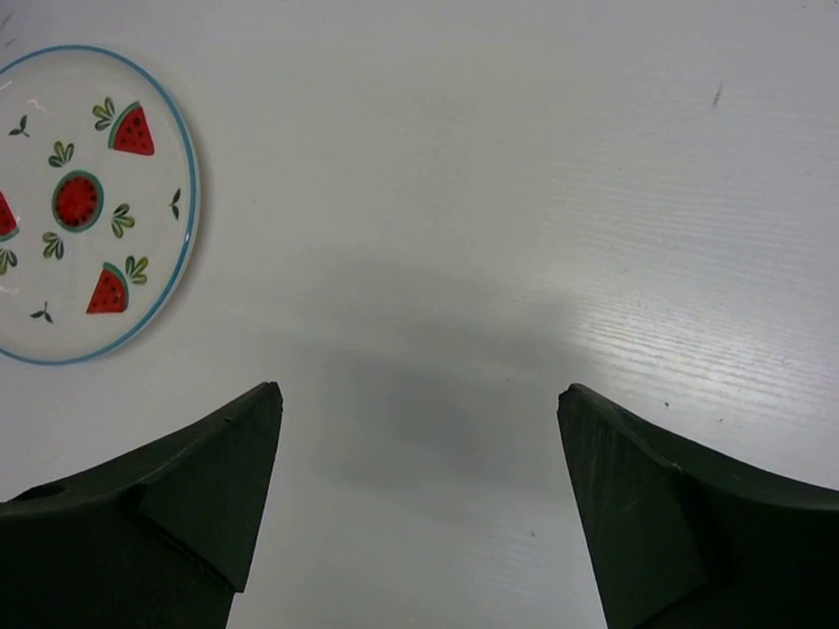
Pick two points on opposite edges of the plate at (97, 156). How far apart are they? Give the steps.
True span ≈ 19.4 cm
Opposite edges: (99, 49), (99, 355)
Span in the image = 355 − 49 = 306 px
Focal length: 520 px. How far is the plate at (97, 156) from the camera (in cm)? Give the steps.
Distance = focal length × true span ÷ span in the image = 520 × 19.4 ÷ 306 = 33.0 cm
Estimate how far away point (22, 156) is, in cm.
34.0
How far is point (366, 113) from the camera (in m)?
0.295
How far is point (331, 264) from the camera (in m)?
0.297
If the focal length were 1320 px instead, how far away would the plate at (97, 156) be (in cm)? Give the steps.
Distance = focal length × true span ÷ span in the image = 1320 × 19.4 ÷ 306 = 83.7 cm
